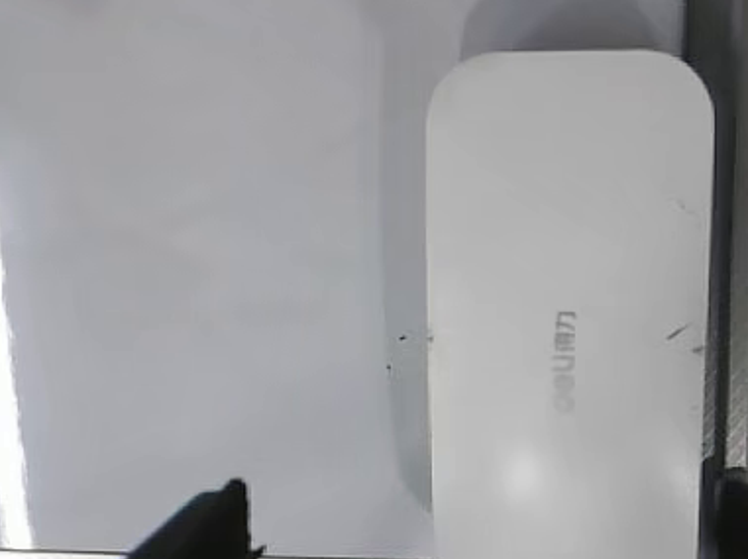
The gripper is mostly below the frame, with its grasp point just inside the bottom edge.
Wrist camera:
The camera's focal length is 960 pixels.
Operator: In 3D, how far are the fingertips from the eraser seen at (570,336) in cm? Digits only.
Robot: 9.7
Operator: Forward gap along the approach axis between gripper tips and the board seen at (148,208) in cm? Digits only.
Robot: 14.5
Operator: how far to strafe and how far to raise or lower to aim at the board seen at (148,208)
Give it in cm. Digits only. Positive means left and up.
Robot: (8.2, 0.3)
